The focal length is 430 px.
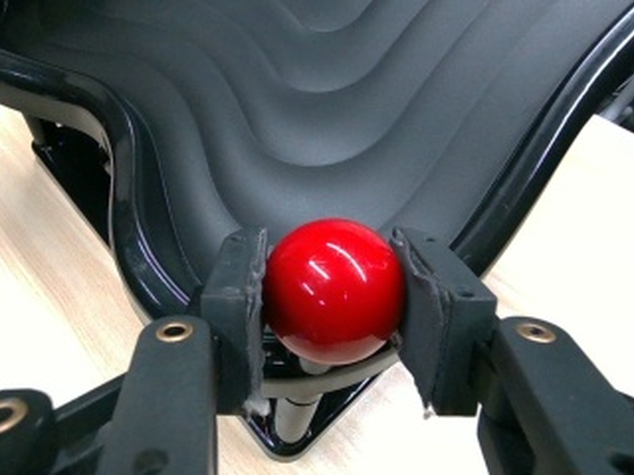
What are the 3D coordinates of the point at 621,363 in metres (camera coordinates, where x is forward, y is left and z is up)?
(0.253, -0.172, -0.071)

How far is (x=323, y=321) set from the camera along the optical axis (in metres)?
0.084

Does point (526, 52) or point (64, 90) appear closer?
point (526, 52)

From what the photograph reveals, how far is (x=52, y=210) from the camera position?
0.267m

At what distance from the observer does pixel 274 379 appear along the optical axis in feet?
0.342

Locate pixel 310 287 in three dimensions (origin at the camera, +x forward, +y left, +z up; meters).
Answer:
(0.085, 0.001, -0.010)

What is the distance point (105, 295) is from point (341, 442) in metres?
0.149

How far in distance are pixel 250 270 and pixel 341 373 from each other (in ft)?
0.131

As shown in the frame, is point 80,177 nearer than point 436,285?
No

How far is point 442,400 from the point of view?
77 millimetres

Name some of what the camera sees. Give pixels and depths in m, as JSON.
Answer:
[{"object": "red ball knob", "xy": [333, 289], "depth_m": 0.084}]

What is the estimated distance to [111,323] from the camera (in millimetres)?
227

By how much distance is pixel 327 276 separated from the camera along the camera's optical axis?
3.36 inches

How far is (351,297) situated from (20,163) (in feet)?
0.994

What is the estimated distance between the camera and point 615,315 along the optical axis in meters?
0.273

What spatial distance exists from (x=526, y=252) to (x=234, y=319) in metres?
0.270

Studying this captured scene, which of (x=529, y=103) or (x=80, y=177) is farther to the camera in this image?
(x=80, y=177)

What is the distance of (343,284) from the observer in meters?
0.085
